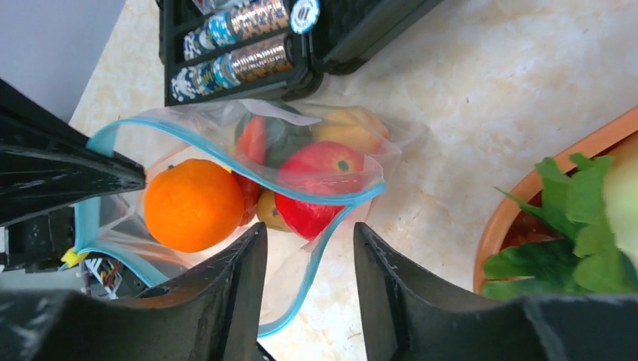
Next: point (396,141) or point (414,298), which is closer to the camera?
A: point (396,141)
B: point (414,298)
B

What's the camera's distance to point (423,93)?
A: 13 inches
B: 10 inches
A

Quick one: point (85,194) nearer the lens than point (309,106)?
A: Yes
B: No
A

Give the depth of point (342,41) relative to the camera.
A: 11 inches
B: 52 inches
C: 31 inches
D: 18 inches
A

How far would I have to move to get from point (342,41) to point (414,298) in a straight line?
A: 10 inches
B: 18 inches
A

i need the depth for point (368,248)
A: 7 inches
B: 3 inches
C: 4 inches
C

